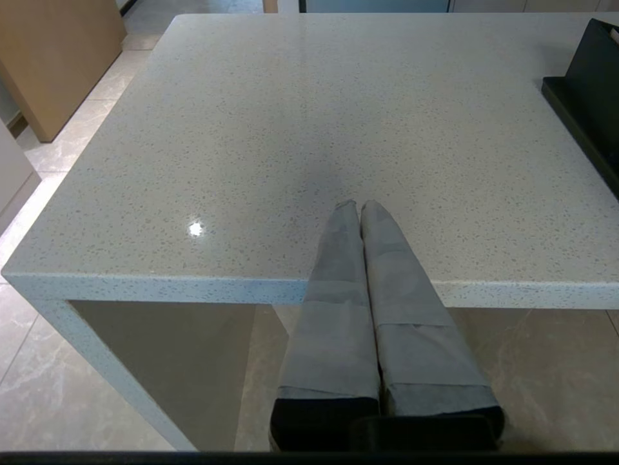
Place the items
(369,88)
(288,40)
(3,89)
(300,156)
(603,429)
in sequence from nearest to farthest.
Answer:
(300,156)
(369,88)
(288,40)
(603,429)
(3,89)

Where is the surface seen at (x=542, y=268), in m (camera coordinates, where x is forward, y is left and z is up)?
(0.357, -0.203, -0.032)

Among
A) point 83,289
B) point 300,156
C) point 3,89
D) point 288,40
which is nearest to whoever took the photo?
point 83,289

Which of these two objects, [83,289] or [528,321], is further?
[528,321]

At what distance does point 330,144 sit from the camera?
1.608 ft

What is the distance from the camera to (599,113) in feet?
1.493

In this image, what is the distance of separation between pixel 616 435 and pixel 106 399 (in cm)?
140.9

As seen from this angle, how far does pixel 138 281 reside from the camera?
37.3cm

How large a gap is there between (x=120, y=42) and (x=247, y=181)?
318.9cm

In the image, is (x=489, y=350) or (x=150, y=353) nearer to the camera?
(x=150, y=353)

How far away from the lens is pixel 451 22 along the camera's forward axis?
725 mm

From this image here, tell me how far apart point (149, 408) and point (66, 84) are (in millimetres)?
2314

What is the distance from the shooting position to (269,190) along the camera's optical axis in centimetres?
43.7

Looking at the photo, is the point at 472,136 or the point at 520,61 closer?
the point at 472,136

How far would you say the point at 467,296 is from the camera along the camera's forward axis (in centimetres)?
36.1

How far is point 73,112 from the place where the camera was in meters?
2.407

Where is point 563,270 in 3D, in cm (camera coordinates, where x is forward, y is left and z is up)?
(35.5, -22.0, -3.3)

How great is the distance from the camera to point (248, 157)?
18.84 inches

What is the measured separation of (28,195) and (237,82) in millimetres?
1723

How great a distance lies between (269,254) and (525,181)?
28.0 cm

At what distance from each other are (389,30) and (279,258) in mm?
524

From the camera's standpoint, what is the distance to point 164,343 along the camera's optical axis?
2.070ft

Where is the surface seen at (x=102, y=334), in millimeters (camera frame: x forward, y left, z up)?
(469, 231, -114)
